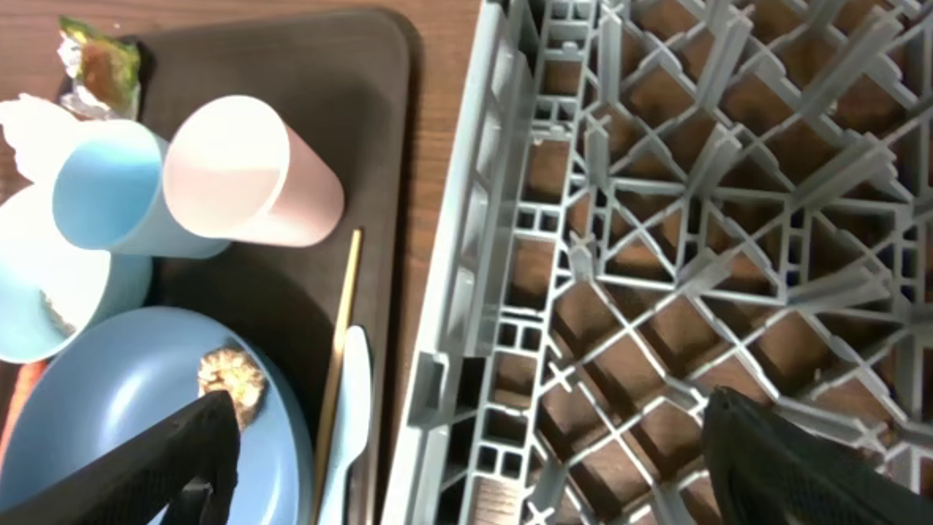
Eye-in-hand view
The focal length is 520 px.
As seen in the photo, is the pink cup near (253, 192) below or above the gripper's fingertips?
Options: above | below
above
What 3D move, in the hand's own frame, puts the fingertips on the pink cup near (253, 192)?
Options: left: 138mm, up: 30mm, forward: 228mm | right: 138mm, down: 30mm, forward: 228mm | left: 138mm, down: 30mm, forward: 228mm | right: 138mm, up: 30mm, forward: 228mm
left: 138mm, down: 30mm, forward: 228mm
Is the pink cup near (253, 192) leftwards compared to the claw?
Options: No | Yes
Yes
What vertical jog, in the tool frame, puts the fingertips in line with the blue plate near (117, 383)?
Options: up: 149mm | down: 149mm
down: 149mm
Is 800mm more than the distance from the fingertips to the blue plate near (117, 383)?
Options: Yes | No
Yes
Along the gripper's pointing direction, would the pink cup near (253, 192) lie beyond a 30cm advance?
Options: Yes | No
No
